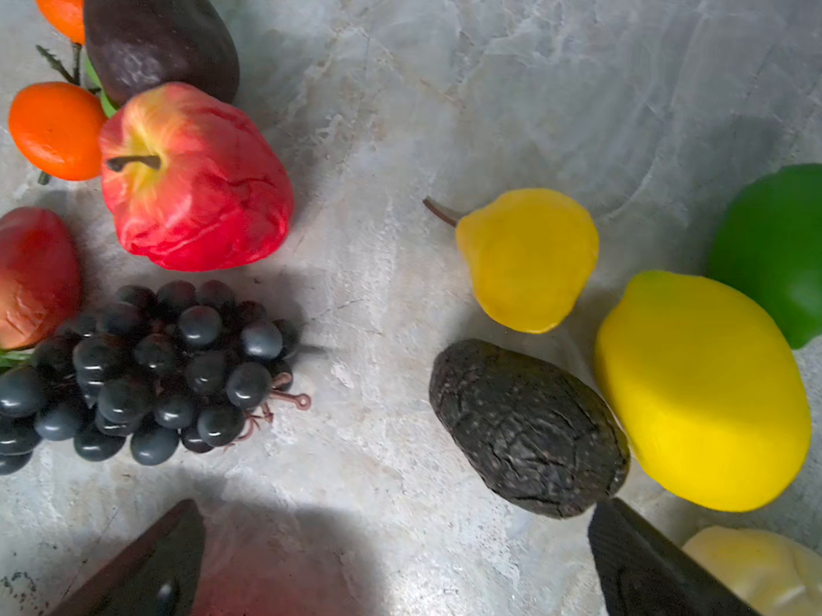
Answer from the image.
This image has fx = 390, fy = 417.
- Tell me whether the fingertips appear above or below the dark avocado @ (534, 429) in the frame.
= Below
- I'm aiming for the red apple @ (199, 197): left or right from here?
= left
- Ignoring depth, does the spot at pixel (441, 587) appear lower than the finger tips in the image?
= Yes
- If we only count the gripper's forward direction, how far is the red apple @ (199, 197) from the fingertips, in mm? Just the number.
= 83
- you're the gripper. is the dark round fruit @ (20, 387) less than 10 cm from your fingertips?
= No
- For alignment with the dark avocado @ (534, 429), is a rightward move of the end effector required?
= Yes
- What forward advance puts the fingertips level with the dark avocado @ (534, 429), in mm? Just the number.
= 45
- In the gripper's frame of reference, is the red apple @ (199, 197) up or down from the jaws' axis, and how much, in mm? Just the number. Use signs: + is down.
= -53
